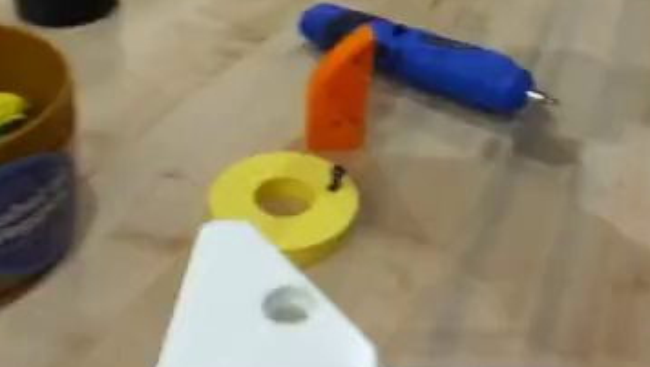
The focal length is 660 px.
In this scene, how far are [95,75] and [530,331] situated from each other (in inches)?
14.71

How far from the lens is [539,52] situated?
0.60 meters

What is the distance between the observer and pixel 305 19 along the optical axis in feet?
1.85

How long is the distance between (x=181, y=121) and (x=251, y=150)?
0.201 feet

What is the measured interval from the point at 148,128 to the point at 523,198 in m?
0.26

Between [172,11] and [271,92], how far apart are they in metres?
0.17

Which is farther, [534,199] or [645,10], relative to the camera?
[645,10]

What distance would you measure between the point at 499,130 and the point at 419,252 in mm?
152

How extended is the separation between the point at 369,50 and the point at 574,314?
201 millimetres

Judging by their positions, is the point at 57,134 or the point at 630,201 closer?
the point at 57,134

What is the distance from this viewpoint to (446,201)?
430mm

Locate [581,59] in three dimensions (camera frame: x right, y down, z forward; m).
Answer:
(0.238, -0.115, 0.595)

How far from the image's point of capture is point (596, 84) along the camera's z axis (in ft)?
1.84

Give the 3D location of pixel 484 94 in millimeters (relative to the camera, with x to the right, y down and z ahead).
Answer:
(121, -68, 493)

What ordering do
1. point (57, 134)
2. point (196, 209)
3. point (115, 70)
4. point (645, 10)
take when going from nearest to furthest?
point (57, 134) → point (196, 209) → point (115, 70) → point (645, 10)

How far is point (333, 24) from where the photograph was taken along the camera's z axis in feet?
1.81

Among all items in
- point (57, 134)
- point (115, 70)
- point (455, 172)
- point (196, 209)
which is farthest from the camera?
point (115, 70)

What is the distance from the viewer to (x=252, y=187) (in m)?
0.41

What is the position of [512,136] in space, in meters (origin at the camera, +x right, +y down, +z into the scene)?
(0.141, -0.036, 0.492)

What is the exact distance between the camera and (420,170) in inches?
17.89

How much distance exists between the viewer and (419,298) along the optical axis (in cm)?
36.7

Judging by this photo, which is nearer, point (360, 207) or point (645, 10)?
point (360, 207)

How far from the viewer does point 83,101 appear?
0.50 m
